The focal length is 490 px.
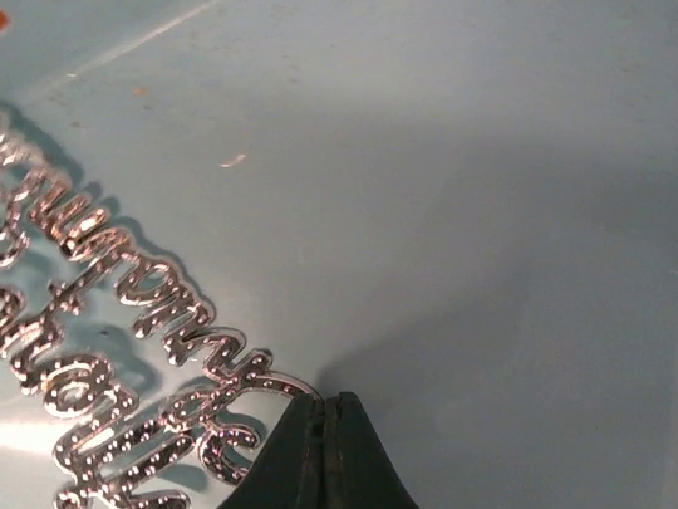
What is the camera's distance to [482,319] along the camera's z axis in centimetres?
9.1

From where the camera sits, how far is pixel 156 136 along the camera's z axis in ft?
0.309

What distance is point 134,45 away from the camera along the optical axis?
9.3 cm

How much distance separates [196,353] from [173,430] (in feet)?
0.052

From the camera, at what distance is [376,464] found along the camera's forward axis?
6.6 cm

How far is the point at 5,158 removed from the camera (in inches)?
3.69

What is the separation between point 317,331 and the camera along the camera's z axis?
0.312 feet

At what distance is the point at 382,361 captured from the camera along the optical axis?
0.094 metres

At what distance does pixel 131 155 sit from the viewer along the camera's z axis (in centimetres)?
9.5

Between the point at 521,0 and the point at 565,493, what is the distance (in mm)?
90

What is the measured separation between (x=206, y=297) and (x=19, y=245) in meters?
0.039

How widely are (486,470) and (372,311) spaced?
0.122 ft

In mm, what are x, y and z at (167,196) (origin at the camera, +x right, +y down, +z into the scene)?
(-34, -11, 95)

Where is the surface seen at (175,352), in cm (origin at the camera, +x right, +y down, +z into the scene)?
(-3.3, 1.9, 9.7)

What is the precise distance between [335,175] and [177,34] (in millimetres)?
41

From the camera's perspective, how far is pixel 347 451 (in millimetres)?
69

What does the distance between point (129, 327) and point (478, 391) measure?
0.226ft

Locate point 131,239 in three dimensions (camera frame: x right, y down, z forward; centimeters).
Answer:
(-4.1, -0.3, 9.6)
